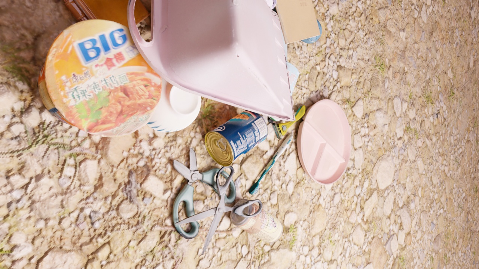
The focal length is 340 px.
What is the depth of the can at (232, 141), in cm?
68.1
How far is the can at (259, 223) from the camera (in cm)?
72.9
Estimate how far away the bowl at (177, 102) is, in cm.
59.0
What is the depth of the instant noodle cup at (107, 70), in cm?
48.0
